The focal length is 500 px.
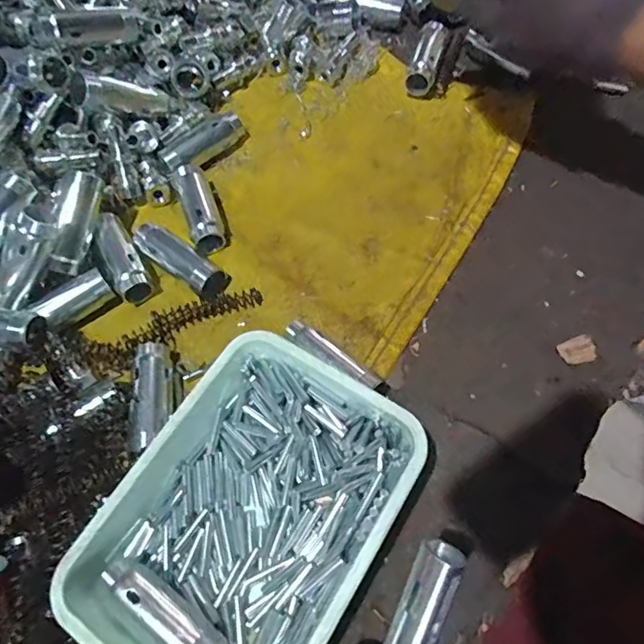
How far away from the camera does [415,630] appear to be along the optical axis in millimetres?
197

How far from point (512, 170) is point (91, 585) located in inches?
14.99

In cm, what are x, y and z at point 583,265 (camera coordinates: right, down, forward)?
(18.1, -3.9, 34.7)

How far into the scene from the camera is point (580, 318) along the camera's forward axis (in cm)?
33.1

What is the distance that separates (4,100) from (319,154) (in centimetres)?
22.7

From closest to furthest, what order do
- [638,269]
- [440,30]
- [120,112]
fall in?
[638,269] → [120,112] → [440,30]

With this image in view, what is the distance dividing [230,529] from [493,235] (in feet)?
0.86

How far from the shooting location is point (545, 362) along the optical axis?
0.32 metres

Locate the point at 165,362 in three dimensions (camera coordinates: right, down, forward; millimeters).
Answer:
(-99, 26, 318)

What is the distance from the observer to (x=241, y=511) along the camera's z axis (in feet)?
0.93

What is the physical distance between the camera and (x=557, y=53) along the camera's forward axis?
11.99 inches

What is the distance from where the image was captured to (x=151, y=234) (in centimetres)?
35.4

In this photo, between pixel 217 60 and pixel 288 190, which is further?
pixel 217 60

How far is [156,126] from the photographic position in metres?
0.40

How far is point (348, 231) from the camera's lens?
370mm

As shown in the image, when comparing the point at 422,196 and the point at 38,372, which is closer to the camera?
the point at 38,372

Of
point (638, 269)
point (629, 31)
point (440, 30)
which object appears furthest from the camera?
point (440, 30)

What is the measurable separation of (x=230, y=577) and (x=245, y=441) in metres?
0.07

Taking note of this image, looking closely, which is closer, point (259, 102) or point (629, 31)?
point (629, 31)

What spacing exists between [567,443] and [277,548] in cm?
18.1

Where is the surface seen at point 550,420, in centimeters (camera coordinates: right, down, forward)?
(13.8, 6.0, 30.4)

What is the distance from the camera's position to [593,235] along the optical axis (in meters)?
0.36

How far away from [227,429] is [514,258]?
0.747 ft
